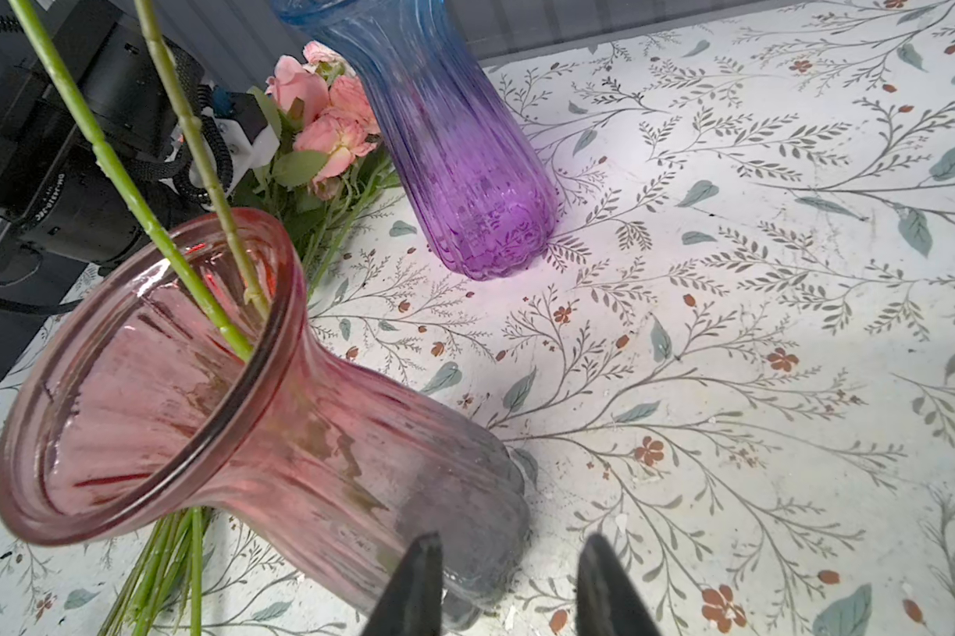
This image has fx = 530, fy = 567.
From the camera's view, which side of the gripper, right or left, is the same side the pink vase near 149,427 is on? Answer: Left.
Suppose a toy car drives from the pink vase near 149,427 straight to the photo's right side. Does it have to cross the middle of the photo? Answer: Yes.
